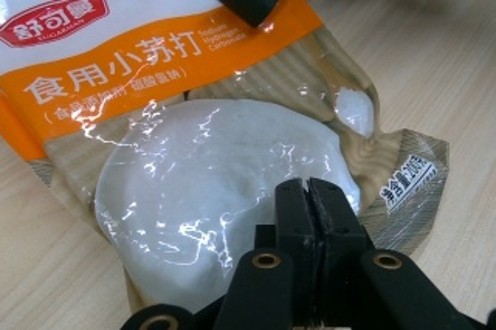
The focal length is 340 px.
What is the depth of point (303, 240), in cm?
7.6
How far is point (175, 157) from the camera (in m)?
0.123
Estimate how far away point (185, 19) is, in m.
0.155
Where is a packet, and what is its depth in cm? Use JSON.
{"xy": [90, 75], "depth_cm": 13.1}
